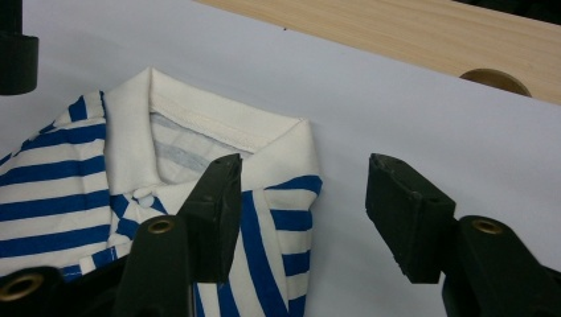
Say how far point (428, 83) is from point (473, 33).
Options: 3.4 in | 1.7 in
3.4 in
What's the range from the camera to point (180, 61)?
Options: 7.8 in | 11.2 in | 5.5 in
7.8 in
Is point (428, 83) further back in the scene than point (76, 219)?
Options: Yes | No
Yes
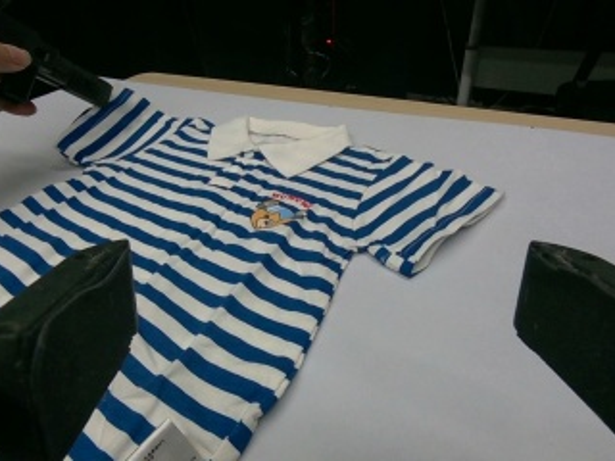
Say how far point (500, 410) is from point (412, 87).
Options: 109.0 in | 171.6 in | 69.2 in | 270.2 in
69.2 in
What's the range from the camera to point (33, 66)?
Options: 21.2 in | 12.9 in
12.9 in
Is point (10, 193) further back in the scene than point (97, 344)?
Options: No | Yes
Yes
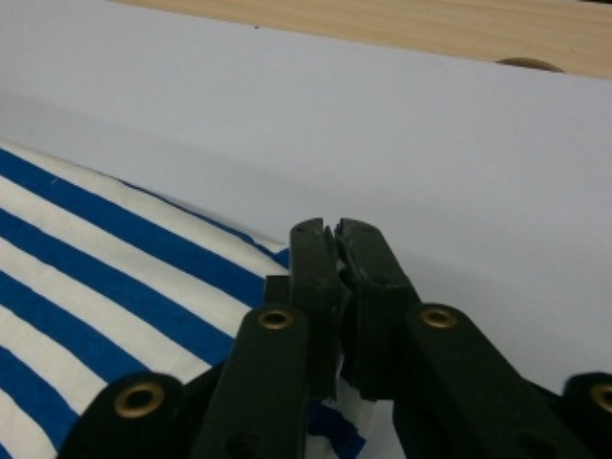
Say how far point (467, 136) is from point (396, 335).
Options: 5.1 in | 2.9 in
5.1 in
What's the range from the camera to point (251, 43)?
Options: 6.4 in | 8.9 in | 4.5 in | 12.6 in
8.9 in
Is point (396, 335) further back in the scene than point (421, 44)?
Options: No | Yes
No
